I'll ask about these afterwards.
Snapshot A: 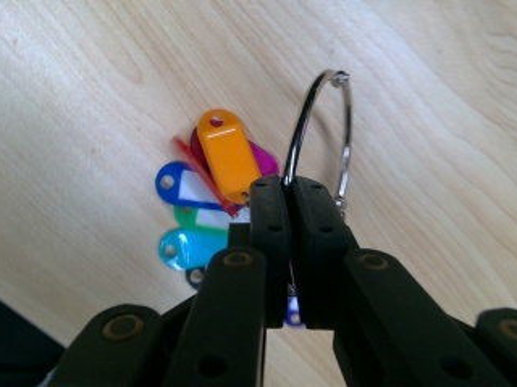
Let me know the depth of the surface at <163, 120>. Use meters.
0.169 metres
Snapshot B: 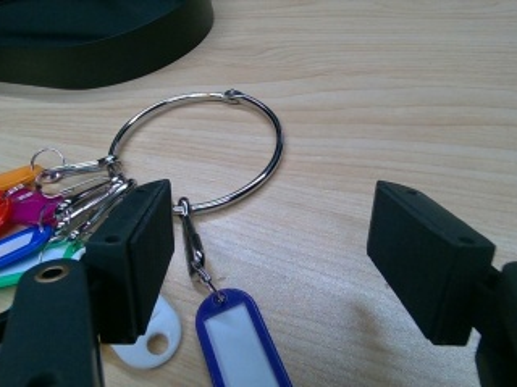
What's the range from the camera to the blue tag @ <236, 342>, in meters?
0.110 metres
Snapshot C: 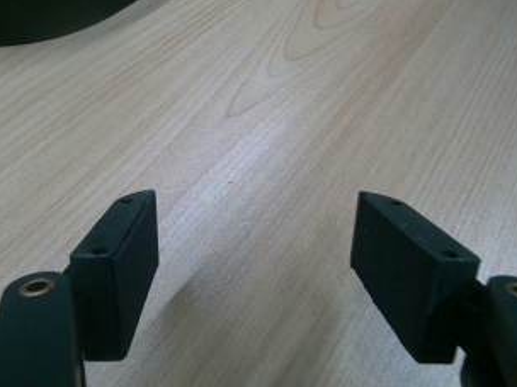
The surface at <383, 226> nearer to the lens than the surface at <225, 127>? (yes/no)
yes
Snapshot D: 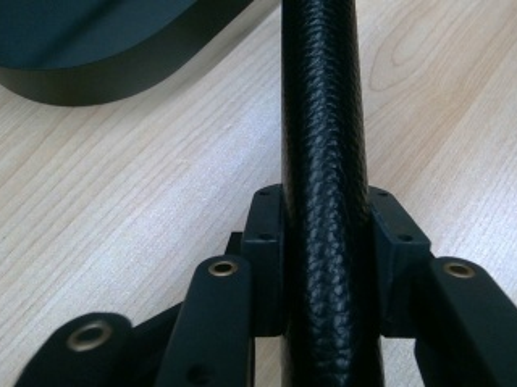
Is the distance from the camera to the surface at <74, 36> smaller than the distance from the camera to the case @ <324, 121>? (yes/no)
no
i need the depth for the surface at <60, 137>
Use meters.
0.194 metres
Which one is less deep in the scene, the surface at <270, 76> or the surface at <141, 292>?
the surface at <141, 292>
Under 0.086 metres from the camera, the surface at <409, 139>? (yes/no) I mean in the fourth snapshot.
no
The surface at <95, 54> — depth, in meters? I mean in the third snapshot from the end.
0.208 metres
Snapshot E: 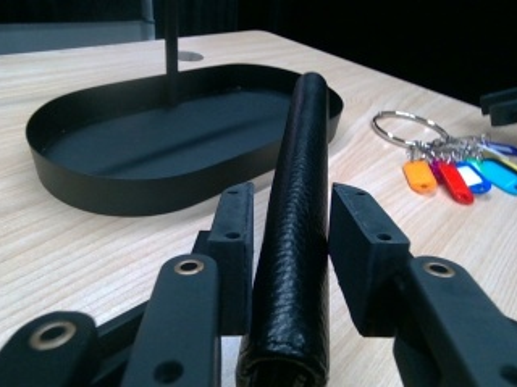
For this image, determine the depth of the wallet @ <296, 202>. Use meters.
0.115 metres
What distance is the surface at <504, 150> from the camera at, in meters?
0.385 metres
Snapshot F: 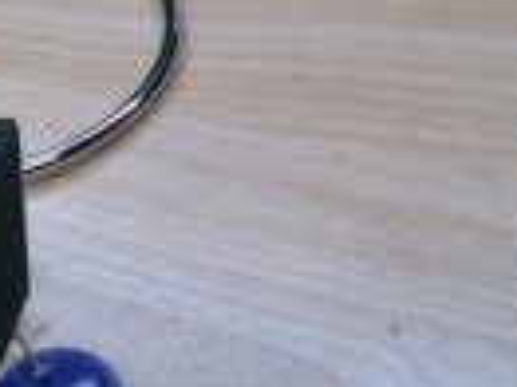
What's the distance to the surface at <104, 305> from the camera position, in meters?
0.144 metres
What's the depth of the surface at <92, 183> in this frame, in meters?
0.160 metres
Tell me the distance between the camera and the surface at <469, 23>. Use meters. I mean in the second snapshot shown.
0.222 metres
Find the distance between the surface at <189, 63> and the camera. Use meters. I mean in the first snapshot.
0.164 metres
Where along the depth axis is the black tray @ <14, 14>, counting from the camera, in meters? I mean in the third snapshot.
0.162 metres
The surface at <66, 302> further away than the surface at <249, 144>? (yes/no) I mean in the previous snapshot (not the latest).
no
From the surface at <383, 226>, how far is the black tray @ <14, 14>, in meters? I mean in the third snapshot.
0.185 metres
